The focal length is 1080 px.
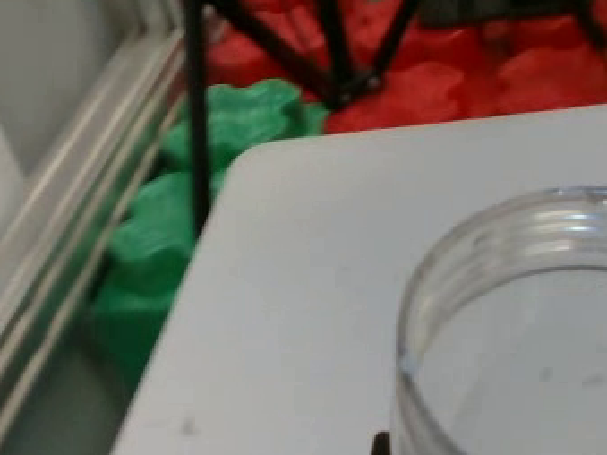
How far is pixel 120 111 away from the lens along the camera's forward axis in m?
0.962

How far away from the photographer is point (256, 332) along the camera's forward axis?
63.7cm

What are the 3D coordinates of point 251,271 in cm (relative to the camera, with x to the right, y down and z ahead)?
(-3.3, 2.8, 68.9)

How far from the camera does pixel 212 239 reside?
73.1 centimetres

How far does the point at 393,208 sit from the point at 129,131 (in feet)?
1.114

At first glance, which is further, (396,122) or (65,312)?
(396,122)

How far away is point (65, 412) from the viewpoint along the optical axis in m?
0.950

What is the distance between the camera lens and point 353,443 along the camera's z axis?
1.779 feet

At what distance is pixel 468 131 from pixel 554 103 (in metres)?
0.140

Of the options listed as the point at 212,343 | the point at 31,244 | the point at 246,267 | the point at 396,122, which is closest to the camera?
the point at 212,343

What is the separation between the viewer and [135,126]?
974 millimetres

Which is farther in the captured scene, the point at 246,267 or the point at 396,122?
the point at 396,122

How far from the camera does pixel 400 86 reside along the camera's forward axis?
95.6 cm

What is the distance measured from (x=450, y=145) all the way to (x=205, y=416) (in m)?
0.280

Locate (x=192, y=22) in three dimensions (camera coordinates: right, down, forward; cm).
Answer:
(-7.8, -14.5, 78.9)

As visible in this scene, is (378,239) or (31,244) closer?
(378,239)

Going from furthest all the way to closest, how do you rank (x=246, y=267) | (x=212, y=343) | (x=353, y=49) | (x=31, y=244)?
(x=353, y=49), (x=31, y=244), (x=246, y=267), (x=212, y=343)

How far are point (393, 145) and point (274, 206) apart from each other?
9.9cm

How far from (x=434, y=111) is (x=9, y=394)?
41.4cm

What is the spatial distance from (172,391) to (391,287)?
0.141 metres

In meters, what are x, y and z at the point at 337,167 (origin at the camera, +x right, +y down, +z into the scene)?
(0.024, -0.042, 0.769)

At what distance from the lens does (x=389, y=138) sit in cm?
78.6

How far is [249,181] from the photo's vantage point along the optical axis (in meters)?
0.782
